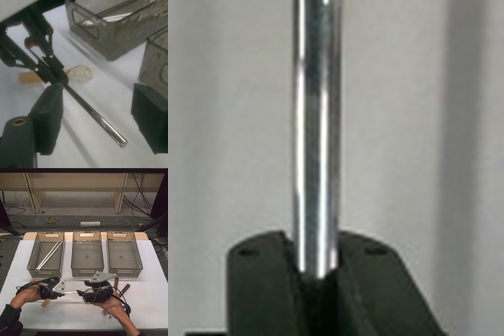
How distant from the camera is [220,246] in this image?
153 millimetres

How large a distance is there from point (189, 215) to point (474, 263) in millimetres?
59

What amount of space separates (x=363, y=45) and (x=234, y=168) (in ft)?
0.121

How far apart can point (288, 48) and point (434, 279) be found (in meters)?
0.057

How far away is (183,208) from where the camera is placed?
0.156 metres

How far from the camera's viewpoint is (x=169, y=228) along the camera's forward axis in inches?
6.11

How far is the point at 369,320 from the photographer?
0.270ft

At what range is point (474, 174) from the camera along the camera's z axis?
0.492 feet

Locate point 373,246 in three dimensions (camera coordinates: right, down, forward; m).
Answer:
(0.005, 0.011, 0.104)

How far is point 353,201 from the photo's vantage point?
15.2 centimetres

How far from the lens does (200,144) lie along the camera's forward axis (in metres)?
0.158

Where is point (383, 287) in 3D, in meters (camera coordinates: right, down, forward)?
(0.006, 0.015, 0.091)

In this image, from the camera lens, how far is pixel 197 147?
0.158 m

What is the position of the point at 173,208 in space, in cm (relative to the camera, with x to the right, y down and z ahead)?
(-3.5, 0.9, 15.6)

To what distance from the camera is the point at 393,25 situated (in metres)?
0.158

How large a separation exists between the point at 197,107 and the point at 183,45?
0.048ft
